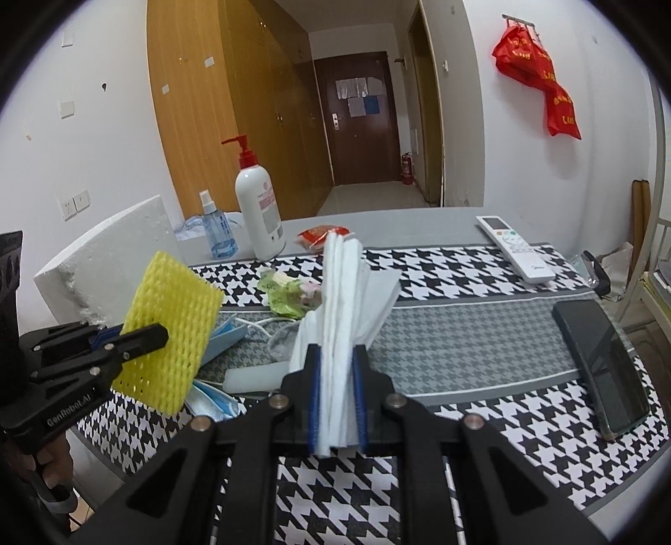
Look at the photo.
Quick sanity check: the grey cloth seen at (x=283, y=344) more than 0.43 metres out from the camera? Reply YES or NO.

NO

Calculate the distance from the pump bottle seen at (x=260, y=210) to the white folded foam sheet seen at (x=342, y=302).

about 0.277 metres

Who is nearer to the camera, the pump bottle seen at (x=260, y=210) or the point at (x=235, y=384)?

the point at (x=235, y=384)

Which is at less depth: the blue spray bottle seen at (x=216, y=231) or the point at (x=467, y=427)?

the point at (x=467, y=427)

